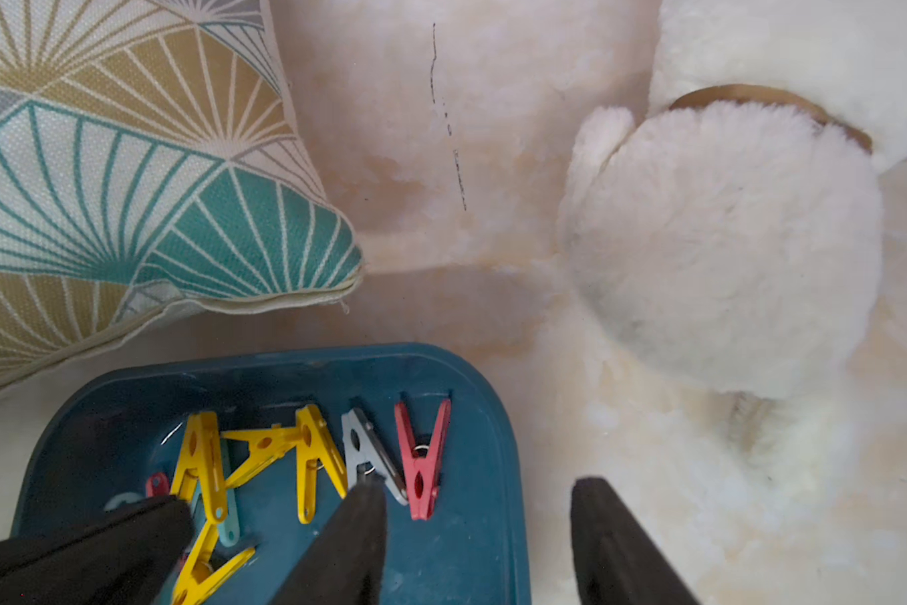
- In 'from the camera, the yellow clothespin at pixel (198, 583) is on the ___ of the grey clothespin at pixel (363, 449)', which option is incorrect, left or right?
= right
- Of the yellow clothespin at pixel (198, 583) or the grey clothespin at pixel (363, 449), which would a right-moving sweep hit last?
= the grey clothespin
